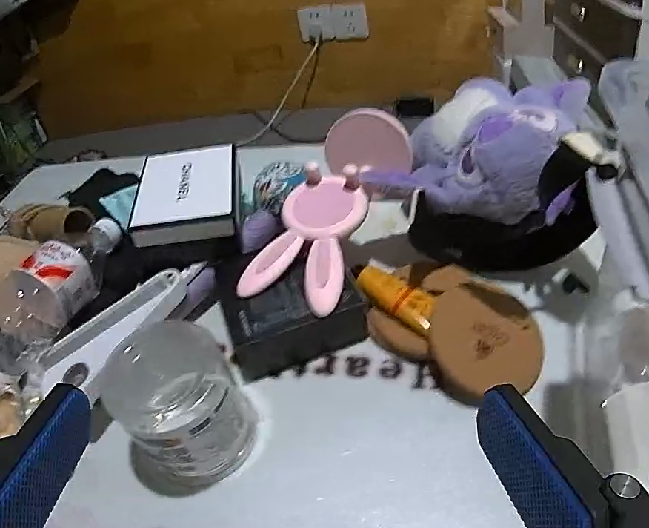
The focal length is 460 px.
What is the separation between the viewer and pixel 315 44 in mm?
1042

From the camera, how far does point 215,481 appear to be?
0.285 m

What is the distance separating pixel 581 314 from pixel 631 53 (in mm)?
376

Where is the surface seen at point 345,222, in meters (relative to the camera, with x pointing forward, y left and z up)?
(0.366, -0.017, 0.033)

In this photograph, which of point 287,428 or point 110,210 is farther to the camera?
point 110,210

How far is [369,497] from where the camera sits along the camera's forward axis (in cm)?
26.7

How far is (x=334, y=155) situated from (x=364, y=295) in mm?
200

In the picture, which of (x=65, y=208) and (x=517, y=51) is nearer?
(x=65, y=208)

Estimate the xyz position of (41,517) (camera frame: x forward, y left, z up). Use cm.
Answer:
(7.1, 5.7, -5.3)

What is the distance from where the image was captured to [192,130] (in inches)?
45.84

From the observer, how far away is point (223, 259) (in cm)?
39.1

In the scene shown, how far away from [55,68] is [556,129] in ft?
4.673

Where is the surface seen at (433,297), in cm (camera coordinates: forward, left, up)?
(34.7, -8.4, -2.6)

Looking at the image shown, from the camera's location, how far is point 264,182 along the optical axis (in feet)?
1.406

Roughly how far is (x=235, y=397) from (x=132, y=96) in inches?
47.72

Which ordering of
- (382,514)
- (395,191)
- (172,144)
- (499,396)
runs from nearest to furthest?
1. (499,396)
2. (382,514)
3. (395,191)
4. (172,144)

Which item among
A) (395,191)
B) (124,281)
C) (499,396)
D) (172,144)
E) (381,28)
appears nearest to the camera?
(499,396)

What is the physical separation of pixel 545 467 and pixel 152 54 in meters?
1.316

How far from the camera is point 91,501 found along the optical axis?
273 millimetres

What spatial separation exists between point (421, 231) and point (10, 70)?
1.428m

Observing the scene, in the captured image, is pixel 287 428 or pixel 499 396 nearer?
pixel 499 396

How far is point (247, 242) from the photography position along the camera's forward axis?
1.339 ft

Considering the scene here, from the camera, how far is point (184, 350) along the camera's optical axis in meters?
0.269
